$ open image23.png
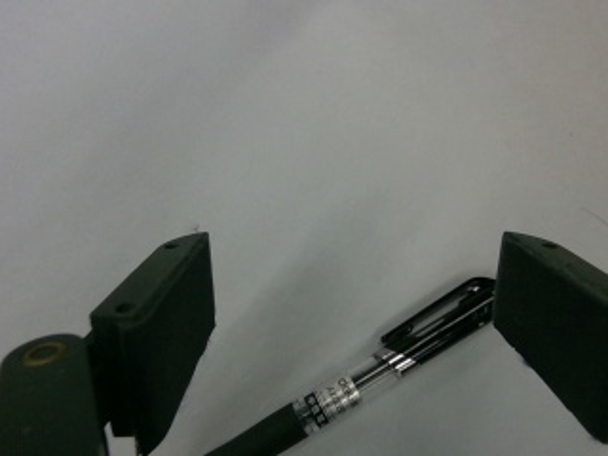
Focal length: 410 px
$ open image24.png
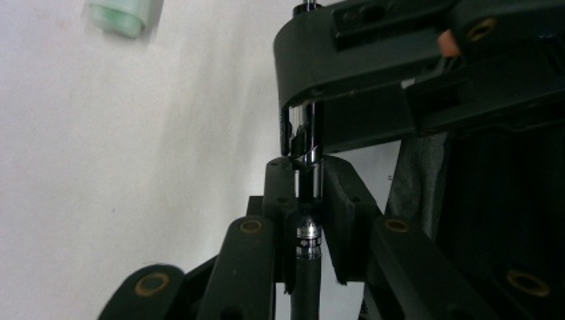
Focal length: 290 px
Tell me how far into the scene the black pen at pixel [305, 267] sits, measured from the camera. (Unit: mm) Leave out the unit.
87
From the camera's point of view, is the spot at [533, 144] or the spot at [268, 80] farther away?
spot at [533, 144]
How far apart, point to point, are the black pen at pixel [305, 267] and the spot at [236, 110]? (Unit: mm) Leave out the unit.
93
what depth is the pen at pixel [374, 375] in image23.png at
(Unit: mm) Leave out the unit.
136
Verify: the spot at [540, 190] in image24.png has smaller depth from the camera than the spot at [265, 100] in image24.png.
nope
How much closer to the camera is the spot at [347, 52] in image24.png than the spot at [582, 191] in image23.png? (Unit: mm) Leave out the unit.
94
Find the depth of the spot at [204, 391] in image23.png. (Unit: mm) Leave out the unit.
138
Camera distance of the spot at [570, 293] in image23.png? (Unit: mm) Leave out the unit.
74
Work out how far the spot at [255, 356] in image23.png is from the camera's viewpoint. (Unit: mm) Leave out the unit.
141
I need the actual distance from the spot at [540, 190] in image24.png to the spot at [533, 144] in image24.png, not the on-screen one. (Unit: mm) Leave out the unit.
33
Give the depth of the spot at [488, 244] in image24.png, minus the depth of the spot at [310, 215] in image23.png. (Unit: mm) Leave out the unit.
72
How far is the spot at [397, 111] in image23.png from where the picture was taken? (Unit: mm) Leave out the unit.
159
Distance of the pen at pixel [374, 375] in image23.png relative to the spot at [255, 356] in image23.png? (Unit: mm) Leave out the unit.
41
